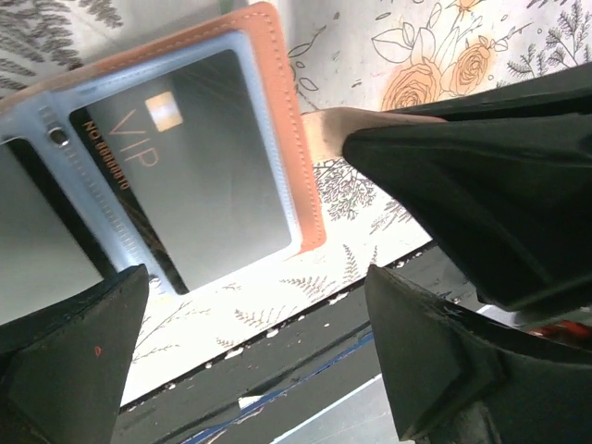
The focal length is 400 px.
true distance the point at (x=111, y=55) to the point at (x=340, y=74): 4 inches.
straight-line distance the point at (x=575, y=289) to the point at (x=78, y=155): 6 inches.
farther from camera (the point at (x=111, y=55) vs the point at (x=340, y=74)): The point at (x=340, y=74).
